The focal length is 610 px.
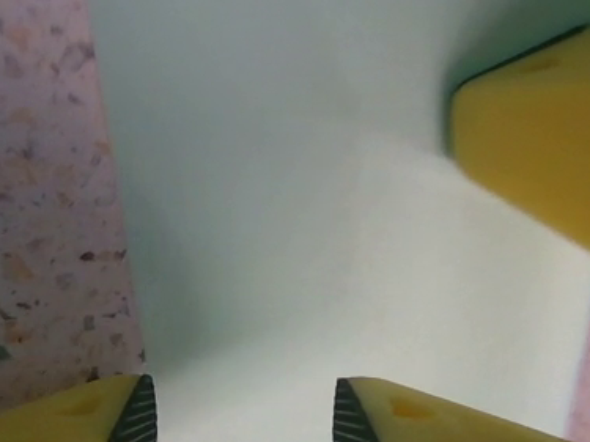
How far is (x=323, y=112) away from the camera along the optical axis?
110 mm

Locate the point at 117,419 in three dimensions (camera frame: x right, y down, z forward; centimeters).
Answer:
(-2.1, 2.4, 7.3)

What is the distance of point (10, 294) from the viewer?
0.266 ft

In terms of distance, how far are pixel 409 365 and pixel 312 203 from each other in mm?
56

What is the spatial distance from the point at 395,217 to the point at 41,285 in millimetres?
73

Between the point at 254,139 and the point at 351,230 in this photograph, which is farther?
the point at 351,230

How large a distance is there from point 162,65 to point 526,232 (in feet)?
0.37

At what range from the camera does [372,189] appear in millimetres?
123

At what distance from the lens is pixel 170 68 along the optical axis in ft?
0.29

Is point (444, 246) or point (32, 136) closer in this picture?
point (32, 136)

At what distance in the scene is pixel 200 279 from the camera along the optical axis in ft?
0.34

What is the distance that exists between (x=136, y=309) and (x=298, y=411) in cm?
4.7

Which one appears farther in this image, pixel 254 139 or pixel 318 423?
pixel 318 423

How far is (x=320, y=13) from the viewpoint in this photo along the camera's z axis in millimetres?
102

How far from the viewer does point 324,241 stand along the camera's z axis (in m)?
0.12

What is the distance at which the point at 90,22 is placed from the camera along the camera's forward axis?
80mm

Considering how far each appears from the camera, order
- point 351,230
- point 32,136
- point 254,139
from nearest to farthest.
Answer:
1. point 32,136
2. point 254,139
3. point 351,230

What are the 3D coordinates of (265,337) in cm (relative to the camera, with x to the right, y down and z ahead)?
(-0.6, 2.2, 11.6)

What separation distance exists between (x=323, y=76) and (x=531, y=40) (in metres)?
0.05

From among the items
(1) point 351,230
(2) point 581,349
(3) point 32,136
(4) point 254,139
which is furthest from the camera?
(2) point 581,349

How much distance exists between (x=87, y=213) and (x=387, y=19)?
0.06m

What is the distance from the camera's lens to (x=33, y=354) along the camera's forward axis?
0.280 feet

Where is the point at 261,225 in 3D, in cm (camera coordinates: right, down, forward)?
(-0.6, 0.1, 10.9)
